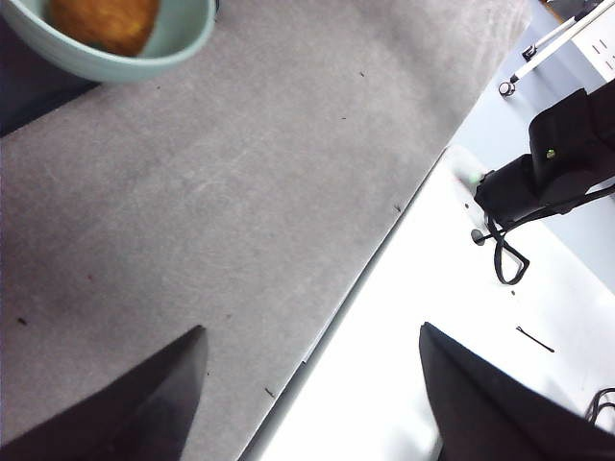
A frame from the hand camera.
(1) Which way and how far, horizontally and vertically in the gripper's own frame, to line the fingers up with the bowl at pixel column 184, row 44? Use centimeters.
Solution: Move the gripper 8.7 cm left and 8.5 cm up.
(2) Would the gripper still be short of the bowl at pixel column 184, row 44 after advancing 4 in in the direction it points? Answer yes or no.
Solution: Yes
